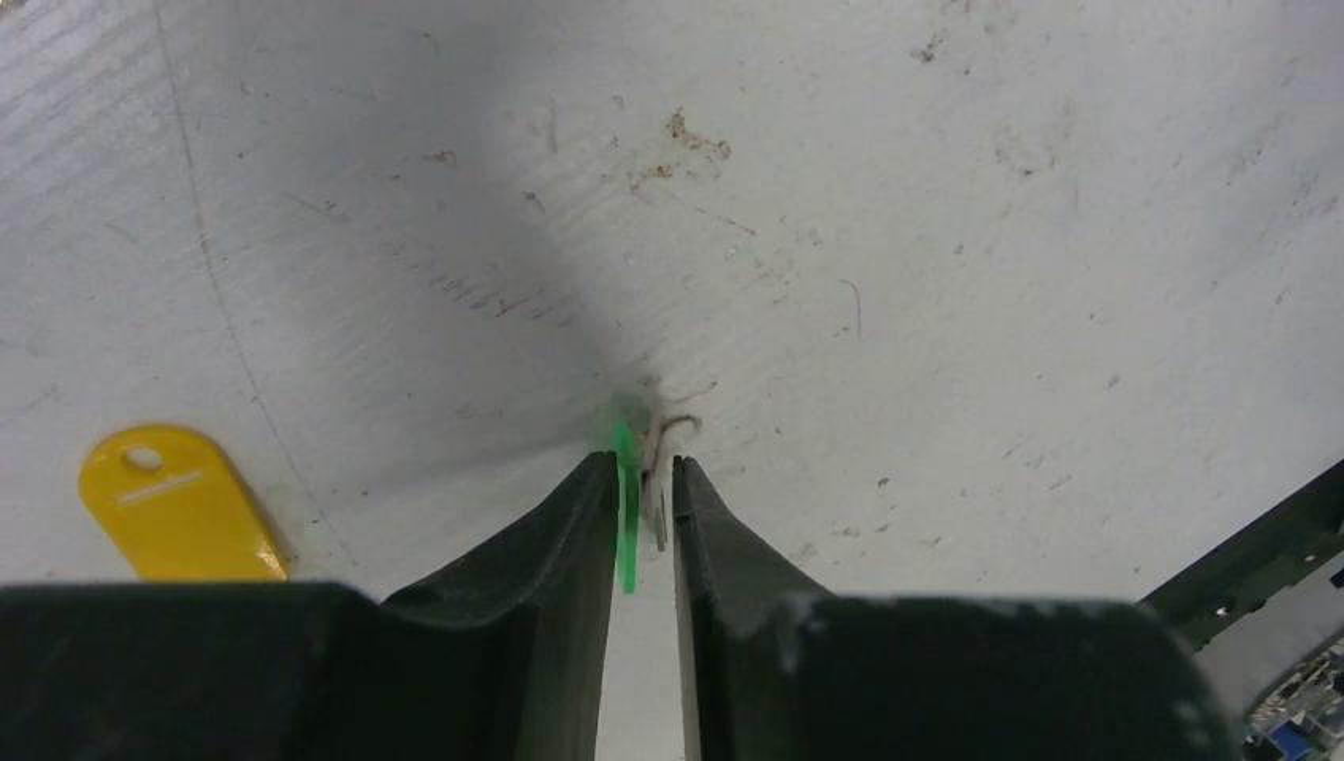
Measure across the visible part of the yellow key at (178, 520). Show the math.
Real size: about 2.5 cm
Endpoints: (126, 556), (240, 478)
Size in the image = sqrt((240 - 126)^2 + (556 - 478)^2) = 138 px
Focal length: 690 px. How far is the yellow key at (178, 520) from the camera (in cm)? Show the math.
Depth = focal length * real size / size in the image = 690 * 2.5 / 138 = 12.5 cm
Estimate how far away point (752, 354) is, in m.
0.165
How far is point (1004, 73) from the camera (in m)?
0.149
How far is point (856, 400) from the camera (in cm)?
18.8
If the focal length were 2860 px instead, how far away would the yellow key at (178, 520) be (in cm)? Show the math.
Depth = focal length * real size / size in the image = 2860 * 2.5 / 138 = 51.8 cm
